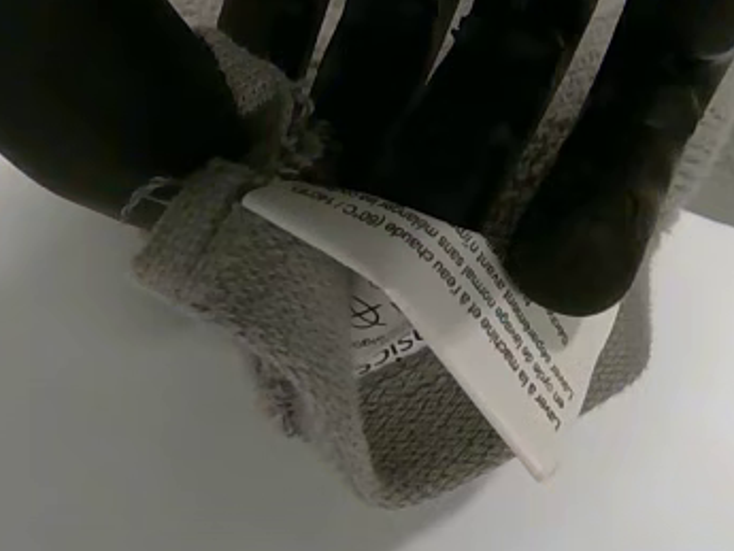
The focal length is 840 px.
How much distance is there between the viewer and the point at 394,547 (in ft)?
0.50

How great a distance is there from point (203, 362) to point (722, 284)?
19.6 cm

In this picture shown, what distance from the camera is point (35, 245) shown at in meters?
0.14

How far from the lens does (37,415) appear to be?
128mm

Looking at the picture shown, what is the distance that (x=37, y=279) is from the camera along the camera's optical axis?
141 mm

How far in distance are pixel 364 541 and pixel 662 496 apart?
89 mm

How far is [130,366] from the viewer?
0.14 meters

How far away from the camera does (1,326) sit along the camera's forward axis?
0.13 m

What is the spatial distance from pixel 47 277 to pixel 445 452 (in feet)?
0.24

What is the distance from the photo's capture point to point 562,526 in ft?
0.59

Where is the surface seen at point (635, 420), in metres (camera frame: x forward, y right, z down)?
(0.215, 0.067, 0.037)

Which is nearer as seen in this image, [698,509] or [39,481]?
[39,481]

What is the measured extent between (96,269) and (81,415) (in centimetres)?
2.9

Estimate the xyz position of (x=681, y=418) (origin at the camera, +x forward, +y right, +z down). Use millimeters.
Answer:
(226, 83, 38)

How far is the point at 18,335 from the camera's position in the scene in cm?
13.3

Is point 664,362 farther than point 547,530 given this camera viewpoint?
Yes

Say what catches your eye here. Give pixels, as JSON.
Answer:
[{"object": "white label", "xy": [432, 320]}]
